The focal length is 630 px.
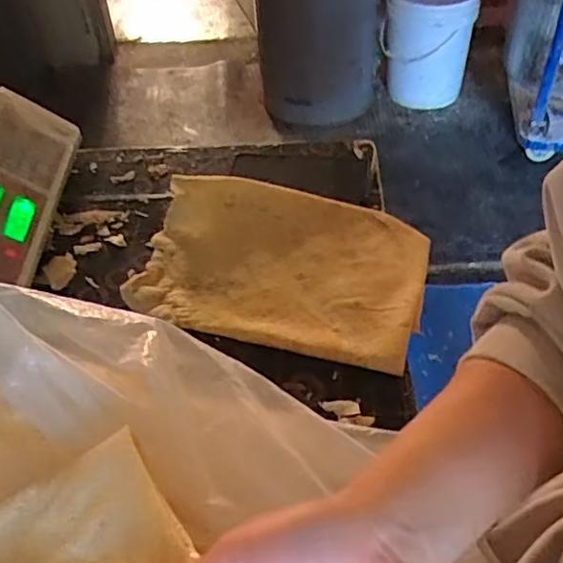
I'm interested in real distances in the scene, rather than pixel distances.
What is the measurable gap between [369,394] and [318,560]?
0.804 ft

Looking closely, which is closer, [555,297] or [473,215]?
[555,297]

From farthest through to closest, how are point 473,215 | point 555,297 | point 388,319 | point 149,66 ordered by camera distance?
point 149,66 → point 473,215 → point 388,319 → point 555,297

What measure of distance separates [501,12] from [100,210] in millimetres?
2453

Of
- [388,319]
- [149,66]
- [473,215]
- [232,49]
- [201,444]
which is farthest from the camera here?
[232,49]

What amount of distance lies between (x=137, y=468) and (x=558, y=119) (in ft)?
5.825

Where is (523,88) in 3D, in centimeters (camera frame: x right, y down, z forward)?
(73.3, -58.5, 189.5)

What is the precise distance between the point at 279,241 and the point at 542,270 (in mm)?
302

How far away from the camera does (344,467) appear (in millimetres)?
386

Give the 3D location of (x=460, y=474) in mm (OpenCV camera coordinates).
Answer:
(87, 94, 308)

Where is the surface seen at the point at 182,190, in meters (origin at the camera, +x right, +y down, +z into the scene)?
(-0.106, -0.096, 0.666)

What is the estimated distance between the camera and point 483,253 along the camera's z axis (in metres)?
2.022

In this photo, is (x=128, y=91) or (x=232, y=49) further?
(x=232, y=49)

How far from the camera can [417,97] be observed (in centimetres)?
220.6

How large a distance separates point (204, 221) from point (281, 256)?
95 mm

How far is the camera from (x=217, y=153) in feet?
2.398

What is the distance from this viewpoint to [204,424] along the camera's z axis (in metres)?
0.386

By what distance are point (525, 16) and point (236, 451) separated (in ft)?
6.870

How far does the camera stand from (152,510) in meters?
0.326

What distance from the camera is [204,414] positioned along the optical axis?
0.390 meters

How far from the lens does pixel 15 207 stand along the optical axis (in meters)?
0.625

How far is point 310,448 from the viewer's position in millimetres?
394

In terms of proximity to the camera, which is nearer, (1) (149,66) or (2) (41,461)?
(2) (41,461)
